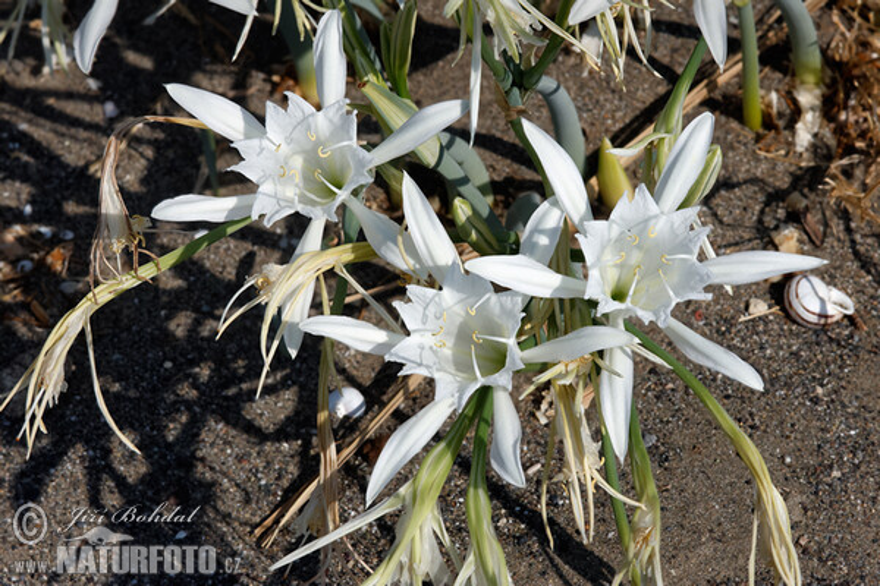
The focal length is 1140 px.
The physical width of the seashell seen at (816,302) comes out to 0.019 m.
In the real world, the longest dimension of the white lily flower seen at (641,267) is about 0.101 m.
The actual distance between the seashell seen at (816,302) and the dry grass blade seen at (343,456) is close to 0.192 m.
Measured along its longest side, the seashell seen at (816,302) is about 0.027 m.
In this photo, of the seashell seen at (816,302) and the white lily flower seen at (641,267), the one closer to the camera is the white lily flower.
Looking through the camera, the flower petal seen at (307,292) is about 0.354 m away.
